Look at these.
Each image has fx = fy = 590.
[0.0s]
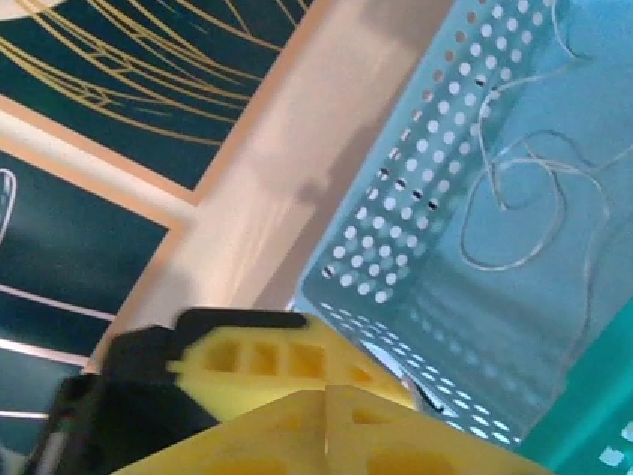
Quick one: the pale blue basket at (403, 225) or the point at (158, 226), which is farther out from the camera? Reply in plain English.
The point at (158, 226) lies farther out.
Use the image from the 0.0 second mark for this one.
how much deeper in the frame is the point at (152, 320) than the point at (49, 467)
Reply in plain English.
Around 44.7 cm, I think.
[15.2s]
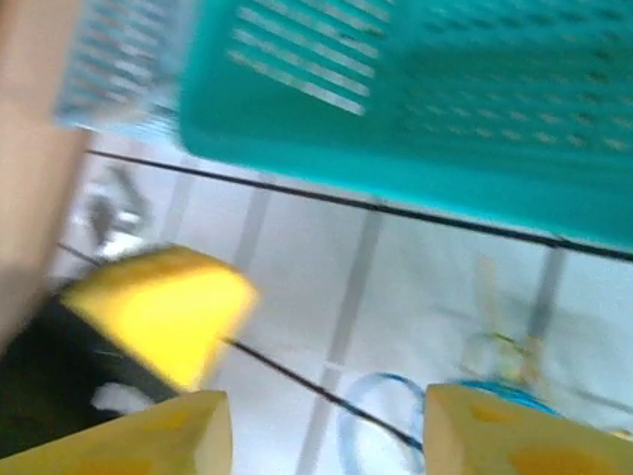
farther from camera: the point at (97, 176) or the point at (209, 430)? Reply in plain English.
I'd go with the point at (97, 176).
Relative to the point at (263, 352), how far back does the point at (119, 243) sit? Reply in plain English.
The gap is 11.6 cm.
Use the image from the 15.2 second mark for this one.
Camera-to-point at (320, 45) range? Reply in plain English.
Around 29.7 cm.
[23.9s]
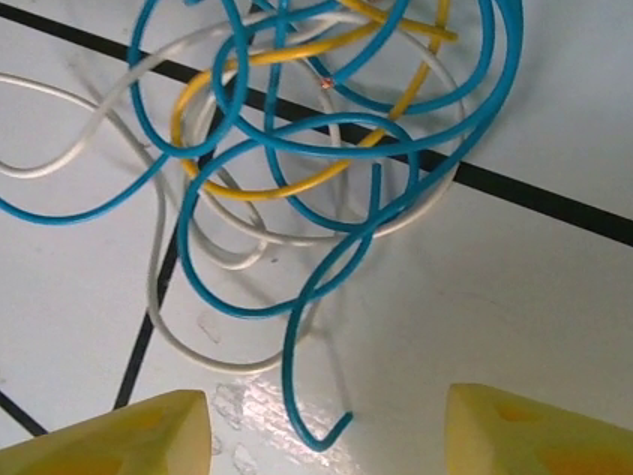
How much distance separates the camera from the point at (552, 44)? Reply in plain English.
It's 10.1 cm away.
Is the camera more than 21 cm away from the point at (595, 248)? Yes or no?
No
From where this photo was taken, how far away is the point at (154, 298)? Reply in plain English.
I'd estimate 13.5 cm.
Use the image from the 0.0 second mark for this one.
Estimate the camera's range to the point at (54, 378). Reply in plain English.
The depth is 59.2 cm.
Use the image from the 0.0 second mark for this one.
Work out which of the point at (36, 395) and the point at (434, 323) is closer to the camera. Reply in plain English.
The point at (434, 323), by the look of it.
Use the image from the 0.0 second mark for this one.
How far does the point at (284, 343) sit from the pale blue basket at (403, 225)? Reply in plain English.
About 25.2 cm.
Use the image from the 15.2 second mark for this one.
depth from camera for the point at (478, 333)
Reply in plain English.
I'd estimate 25.6 cm.
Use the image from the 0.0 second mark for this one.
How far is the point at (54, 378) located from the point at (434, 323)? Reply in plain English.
39.9 cm
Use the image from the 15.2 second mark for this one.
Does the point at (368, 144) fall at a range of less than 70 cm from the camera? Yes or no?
Yes
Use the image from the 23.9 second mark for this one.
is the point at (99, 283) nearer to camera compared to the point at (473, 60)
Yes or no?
No
